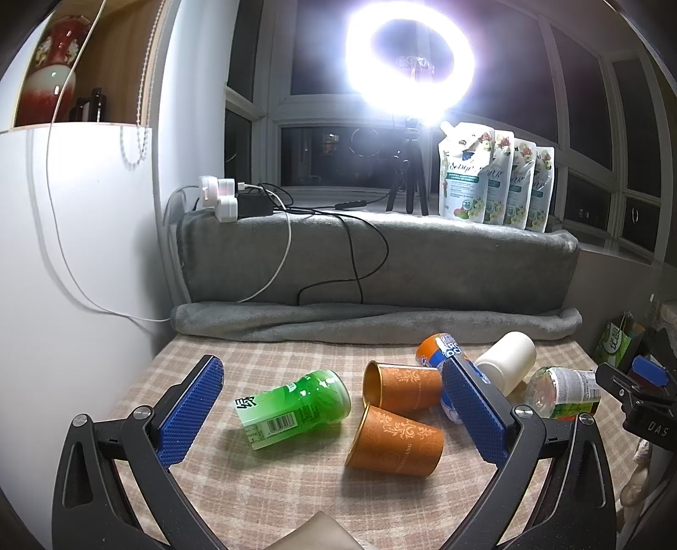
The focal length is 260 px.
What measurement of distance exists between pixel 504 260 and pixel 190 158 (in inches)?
27.10

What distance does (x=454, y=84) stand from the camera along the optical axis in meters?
0.37

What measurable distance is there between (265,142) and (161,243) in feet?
2.58

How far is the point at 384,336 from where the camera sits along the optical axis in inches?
16.41

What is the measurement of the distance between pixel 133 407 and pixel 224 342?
0.654 feet

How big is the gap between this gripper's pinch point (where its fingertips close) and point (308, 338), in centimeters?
30.0

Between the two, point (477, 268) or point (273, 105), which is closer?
point (477, 268)

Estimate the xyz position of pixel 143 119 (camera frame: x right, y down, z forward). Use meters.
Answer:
(-0.348, -0.296, 0.309)

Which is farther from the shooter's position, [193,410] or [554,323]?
[554,323]

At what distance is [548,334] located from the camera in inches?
14.93

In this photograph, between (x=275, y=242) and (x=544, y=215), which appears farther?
(x=544, y=215)

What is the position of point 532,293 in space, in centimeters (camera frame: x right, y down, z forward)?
(41.1, 2.4, 42.4)

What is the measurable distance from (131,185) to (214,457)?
1.419 ft

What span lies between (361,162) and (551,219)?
113.4 centimetres

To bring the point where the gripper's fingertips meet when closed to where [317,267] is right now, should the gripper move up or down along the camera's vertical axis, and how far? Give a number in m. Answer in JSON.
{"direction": "up", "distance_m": 0.058}

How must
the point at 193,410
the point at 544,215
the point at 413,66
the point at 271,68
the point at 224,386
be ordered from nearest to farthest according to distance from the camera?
the point at 193,410 < the point at 224,386 < the point at 413,66 < the point at 544,215 < the point at 271,68

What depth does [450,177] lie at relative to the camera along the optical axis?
0.49 metres

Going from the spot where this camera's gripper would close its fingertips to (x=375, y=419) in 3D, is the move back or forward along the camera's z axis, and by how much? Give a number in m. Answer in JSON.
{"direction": "forward", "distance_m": 0.082}

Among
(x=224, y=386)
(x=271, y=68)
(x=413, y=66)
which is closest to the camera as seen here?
(x=224, y=386)

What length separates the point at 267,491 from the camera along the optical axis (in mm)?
186

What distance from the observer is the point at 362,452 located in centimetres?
19.3

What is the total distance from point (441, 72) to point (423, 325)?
0.52 m

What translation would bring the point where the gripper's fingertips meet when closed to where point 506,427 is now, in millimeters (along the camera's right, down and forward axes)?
(52, 9, -75)

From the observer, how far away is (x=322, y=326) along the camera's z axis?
16.58 inches

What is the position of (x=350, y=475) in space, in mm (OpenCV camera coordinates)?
(17, 197, 212)

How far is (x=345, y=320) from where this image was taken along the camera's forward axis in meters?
0.42

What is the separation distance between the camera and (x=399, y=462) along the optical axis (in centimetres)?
18.9
